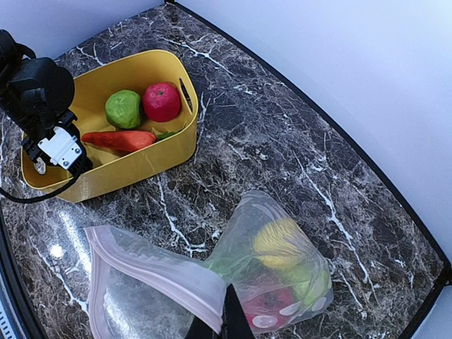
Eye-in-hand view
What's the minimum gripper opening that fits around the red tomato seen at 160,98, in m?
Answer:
0.070 m
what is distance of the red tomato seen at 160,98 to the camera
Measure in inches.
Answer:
16.3 in
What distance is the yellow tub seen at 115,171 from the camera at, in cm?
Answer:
34.7 cm
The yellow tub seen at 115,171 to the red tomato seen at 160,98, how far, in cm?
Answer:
15.6 cm
